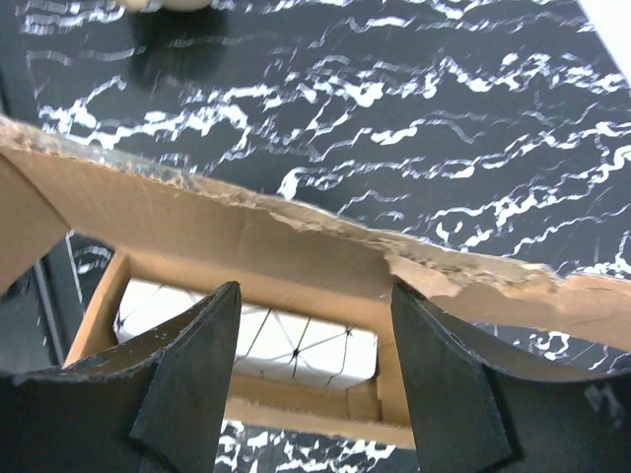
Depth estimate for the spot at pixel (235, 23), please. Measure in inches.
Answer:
Its depth is about 15.0 inches.
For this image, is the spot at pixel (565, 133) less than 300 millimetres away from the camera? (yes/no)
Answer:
no
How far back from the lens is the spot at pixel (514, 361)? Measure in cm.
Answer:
Roughly 7.3 centimetres.
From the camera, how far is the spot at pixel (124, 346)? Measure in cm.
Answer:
Looks like 8.7 centimetres.
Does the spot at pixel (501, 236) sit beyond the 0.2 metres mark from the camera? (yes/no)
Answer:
yes
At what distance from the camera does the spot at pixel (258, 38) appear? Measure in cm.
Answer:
Maybe 38.3 centimetres.
